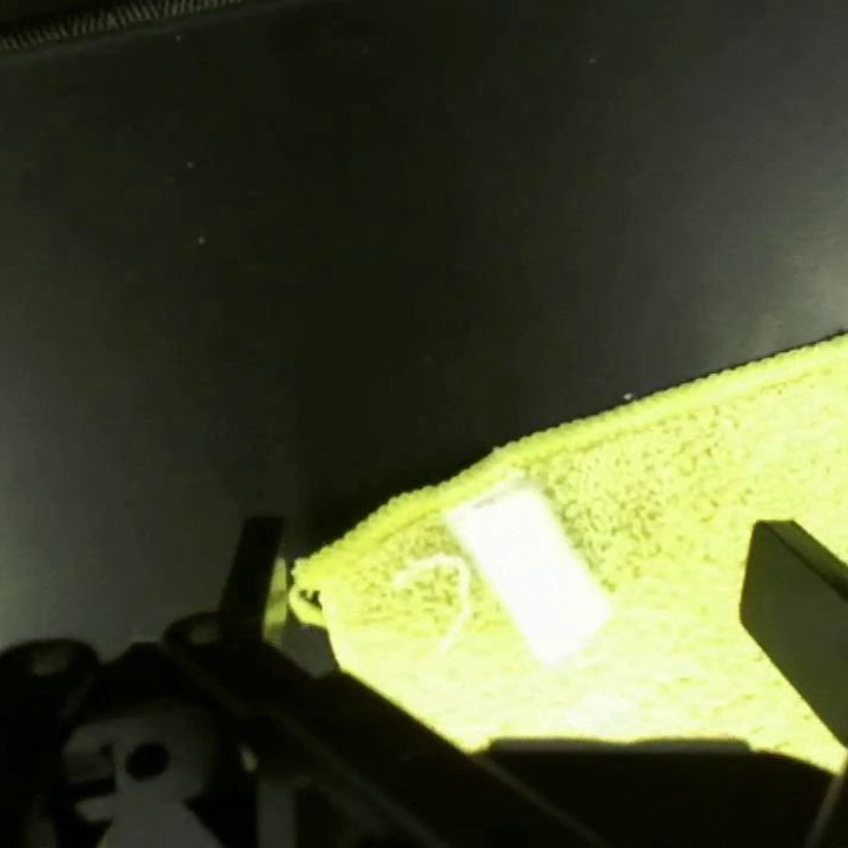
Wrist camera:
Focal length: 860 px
Estimate the camera's range to the white label at x=505, y=525. Give it in centimeters. Just the number.
=> 17.8
The white label at x=505, y=525 width, in centimeters? Just the number.
=> 1.9
